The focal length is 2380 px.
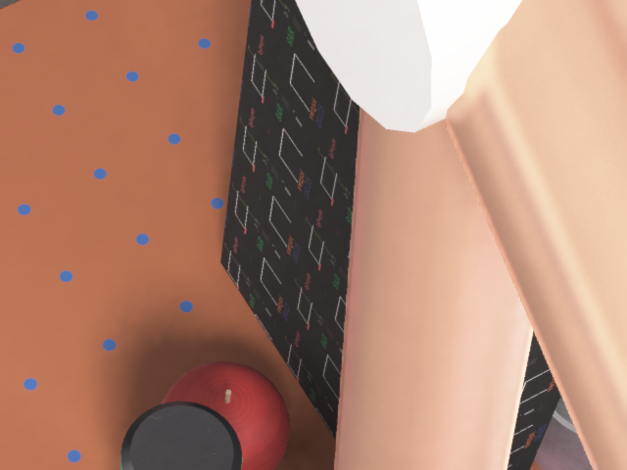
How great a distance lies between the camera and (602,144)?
22.46 inches

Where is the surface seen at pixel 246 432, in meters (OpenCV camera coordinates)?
(-0.032, 0.094, 1.129)

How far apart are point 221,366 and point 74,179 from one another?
16.1 centimetres

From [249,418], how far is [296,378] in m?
0.079

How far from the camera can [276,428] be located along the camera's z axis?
3.737 ft

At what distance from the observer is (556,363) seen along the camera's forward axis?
1.907 ft

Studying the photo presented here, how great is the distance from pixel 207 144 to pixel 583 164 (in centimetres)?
71.0

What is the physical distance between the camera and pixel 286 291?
115.8 cm

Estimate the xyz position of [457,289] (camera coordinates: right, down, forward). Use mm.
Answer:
(42, 16, 697)

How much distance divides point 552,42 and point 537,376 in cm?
45.1

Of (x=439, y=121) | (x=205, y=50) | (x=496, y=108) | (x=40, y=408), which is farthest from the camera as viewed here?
(x=205, y=50)

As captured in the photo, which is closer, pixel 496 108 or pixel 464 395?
pixel 496 108

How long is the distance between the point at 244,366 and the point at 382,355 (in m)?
0.416

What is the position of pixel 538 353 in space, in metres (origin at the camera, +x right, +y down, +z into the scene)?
(0.093, 0.049, 0.989)

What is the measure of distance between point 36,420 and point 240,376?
0.113 metres

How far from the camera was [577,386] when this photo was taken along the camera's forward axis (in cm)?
57.6

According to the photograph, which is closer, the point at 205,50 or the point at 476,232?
the point at 476,232

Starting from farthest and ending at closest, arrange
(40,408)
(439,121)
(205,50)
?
(205,50)
(40,408)
(439,121)

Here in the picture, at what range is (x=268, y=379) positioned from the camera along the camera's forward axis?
1.158 m

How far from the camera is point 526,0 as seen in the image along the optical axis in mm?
580

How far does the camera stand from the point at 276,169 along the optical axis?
1094 mm

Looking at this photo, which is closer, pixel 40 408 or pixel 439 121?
pixel 439 121

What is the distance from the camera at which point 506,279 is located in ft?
2.296
